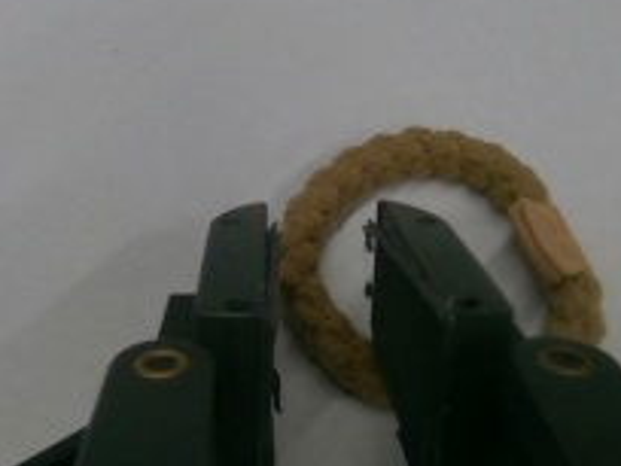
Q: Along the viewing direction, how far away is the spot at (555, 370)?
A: about 3in
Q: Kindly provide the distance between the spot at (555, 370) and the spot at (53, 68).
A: about 4in
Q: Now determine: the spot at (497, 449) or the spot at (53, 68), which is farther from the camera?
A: the spot at (53, 68)
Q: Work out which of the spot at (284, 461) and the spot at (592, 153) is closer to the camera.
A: the spot at (284, 461)
